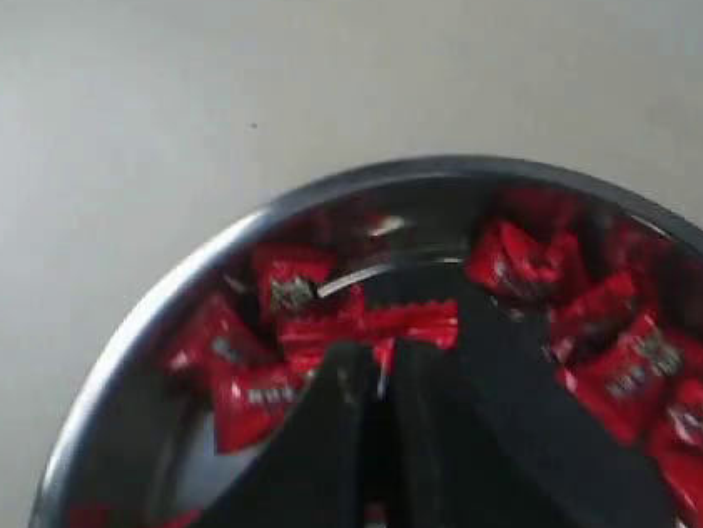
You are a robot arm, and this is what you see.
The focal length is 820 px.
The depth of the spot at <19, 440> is 28.6 centimetres.
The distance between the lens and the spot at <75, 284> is 30.2 centimetres.
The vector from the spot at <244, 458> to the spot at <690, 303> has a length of 14.8 centimetres.
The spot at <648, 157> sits 29.6 centimetres from the camera.
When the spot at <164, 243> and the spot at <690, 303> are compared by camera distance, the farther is the spot at <164, 243>.
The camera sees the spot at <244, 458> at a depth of 27.0 centimetres.
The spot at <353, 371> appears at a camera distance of 10.5 centimetres.
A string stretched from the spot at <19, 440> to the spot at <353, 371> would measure 21.6 centimetres.
